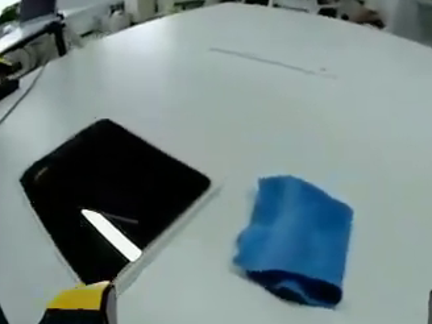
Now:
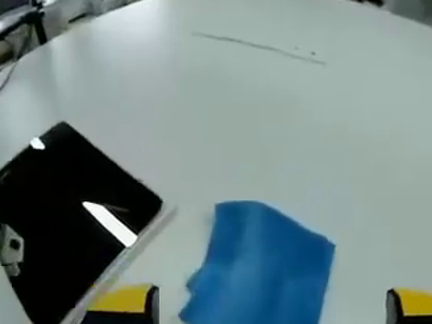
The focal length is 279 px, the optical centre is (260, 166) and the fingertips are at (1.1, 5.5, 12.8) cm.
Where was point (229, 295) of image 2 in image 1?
[273, 245]
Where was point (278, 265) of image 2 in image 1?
[311, 223]
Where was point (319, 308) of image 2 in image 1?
[345, 254]
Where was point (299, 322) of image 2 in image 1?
[330, 263]
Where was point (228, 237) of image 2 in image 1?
[270, 204]
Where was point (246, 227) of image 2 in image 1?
[284, 196]
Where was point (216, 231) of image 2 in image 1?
[259, 199]
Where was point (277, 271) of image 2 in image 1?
[311, 228]
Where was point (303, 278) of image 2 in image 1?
[331, 233]
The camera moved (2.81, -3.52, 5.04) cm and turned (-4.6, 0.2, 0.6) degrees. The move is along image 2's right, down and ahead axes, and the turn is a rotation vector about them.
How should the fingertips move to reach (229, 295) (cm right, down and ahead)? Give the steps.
Match in image 1: (273, 245)
Lens distortion: too large to triangulate
Depth by eye ≈ 14.9 cm
Right of the camera ≈ -1.8 cm
Down from the camera ≈ 7.5 cm
From the fingertips = (right, down, depth) − fingertips = (-1.8, 7.5, 14.9) − (1.1, 5.5, 12.8) = (-2.9, 2.0, 2.1) cm
If I closed now, would that point be between the fingertips? no
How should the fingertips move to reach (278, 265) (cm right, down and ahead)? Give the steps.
Match in image 1: (311, 223)
Lens distortion: small
Corrected for the turn = (311, 223) rotated by (4.6, -0.2, -0.6) degrees = (310, 199)
Parallax in y = 199 − 265 = -66 px
Pixels from centre = 199 − 166 = 33 px
Depth = (focal length × move down − pixels from centre × move ahead) / parallax = (279 × (-3.52) − 33 × 5.04) / (-66) = (-982.08 − 166.32) / (-66) = -1148.4 / (-66) = 17.4 cm
Right of the camera ≈ 1.1 cm
Down from the camera ≈ 6.5 cm
From the fingertips = (right, down, depth) − fingertips = (1.1, 6.5, 17.4) − (1.1, 5.5, 12.8) = (0.0, 1.0, 4.6) cm
If I closed now, would that point be between the fingertips? no
